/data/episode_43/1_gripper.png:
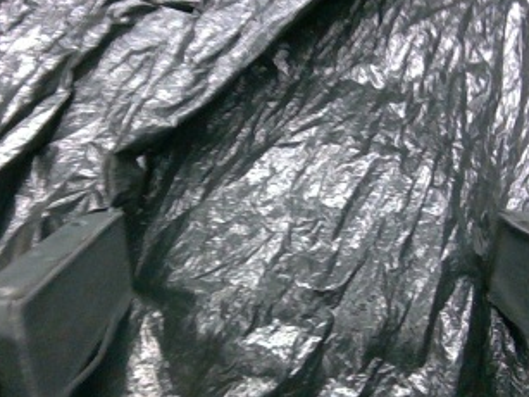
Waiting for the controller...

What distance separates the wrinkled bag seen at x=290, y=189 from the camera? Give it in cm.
~11.6cm.
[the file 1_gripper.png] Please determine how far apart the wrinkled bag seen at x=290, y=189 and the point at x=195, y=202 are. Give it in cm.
~3.2cm.
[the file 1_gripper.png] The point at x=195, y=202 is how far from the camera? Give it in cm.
~9.7cm.
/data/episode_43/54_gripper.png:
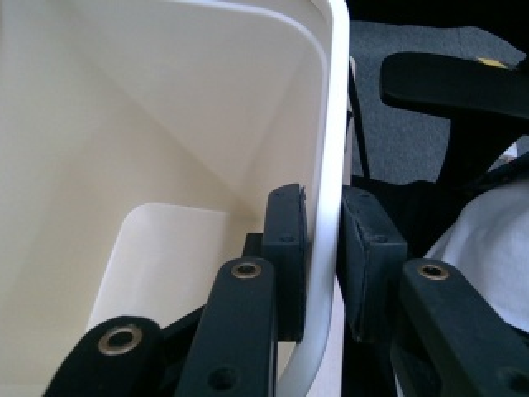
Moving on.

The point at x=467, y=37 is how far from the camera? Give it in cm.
~134.7cm.
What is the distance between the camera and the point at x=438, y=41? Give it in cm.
~133.7cm.
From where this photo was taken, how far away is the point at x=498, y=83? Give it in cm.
~41.9cm.
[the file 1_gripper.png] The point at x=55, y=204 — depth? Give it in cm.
~8.7cm.
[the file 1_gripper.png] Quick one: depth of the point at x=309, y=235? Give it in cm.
~10.9cm.
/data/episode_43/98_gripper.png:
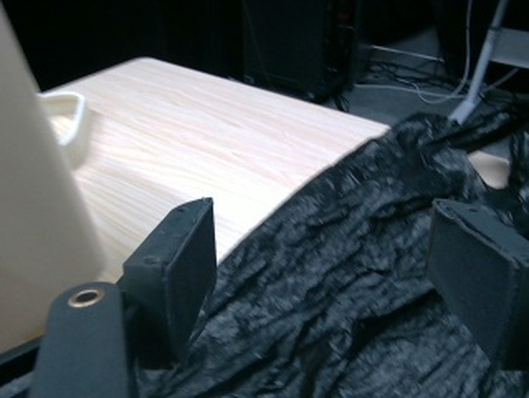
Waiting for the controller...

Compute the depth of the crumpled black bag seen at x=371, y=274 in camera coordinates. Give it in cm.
~28.2cm.
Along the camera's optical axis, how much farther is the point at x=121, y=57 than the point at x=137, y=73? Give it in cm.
~88.4cm.
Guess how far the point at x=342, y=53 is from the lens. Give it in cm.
~195.6cm.
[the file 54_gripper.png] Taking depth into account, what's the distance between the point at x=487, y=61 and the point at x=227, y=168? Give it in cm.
~143.2cm.
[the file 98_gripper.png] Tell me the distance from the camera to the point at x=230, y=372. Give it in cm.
~23.3cm.
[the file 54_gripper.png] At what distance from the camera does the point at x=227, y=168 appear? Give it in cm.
~27.6cm.
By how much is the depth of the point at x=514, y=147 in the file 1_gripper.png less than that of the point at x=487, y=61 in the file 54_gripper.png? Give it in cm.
118.2cm.
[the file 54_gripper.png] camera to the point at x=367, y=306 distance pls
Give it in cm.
~7.6cm.
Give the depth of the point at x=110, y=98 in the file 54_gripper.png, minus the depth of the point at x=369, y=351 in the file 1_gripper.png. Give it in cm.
12.3cm.
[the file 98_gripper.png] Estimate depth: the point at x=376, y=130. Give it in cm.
~48.2cm.
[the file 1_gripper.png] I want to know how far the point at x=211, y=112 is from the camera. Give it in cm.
~10.7cm.
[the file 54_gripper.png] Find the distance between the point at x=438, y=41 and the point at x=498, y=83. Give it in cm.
~110.0cm.
